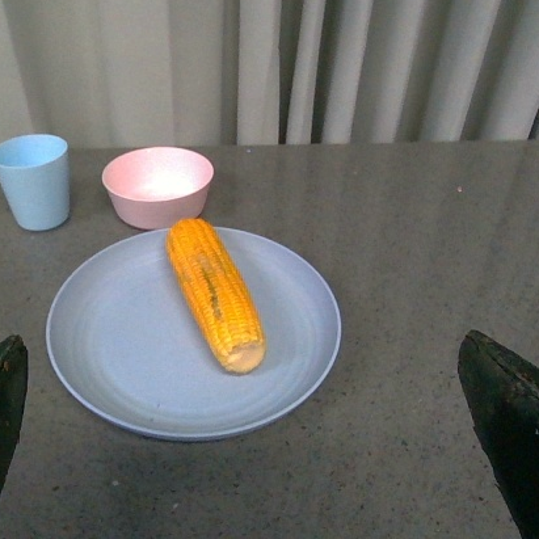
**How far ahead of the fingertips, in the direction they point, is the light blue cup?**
0.381 m along the approach axis.

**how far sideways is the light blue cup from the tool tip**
0.175 m left or so.

